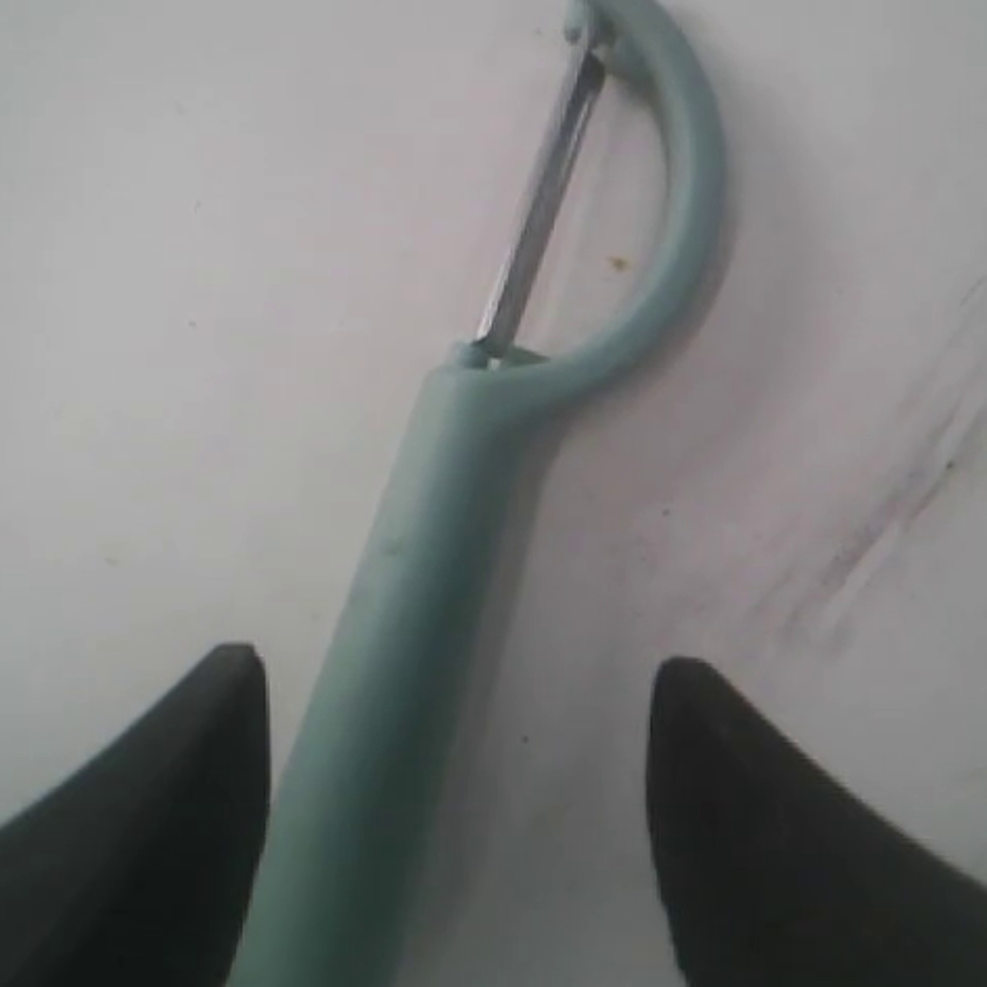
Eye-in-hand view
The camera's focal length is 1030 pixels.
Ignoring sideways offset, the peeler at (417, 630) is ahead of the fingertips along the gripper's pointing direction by 1.1 inches.
